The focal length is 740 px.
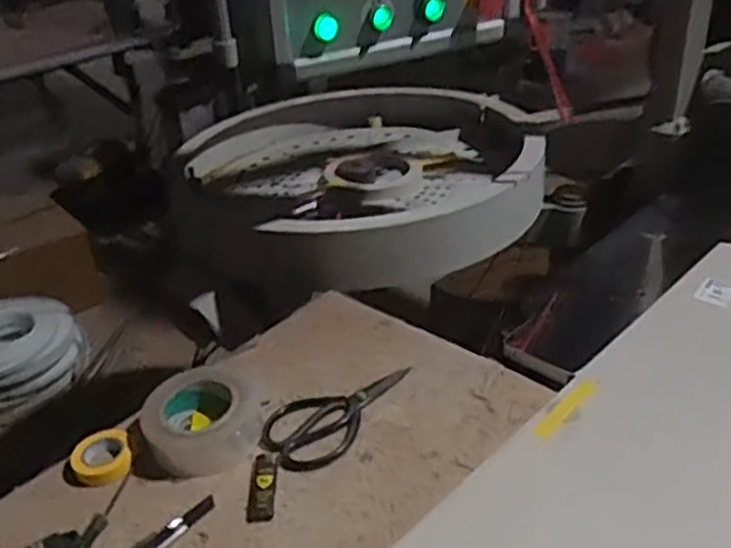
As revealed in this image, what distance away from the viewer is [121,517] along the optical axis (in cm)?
74.0

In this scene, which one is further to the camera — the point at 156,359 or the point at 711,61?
the point at 156,359

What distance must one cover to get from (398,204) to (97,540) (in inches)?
29.87

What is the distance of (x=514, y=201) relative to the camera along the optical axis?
1.153 m

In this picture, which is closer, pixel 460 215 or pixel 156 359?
pixel 460 215

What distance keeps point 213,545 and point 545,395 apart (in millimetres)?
401

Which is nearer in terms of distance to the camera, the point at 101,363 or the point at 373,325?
the point at 373,325

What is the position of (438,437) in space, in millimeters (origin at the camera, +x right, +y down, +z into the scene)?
(78, 174, 790)

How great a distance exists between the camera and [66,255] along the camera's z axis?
277.0 cm

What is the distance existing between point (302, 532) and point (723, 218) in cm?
86.1

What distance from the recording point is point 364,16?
88.3 cm

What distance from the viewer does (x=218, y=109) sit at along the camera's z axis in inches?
93.33

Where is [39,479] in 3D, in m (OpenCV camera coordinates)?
(-0.342, 0.216, 0.780)

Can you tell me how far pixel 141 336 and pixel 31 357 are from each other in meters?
0.366

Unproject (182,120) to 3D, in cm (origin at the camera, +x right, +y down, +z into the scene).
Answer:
(-60.0, -50.2, 243.0)

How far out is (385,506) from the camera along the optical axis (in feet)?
2.368

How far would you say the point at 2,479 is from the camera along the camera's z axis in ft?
7.000

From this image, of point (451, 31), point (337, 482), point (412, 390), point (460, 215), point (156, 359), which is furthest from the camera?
point (156, 359)

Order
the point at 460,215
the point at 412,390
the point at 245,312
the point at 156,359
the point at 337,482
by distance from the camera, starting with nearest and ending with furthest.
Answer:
the point at 337,482
the point at 412,390
the point at 460,215
the point at 245,312
the point at 156,359

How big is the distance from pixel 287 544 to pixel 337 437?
5.80 inches

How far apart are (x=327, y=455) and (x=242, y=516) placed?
114 millimetres

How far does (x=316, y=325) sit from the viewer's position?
101.2 centimetres

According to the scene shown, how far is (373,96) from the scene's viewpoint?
5.118 feet
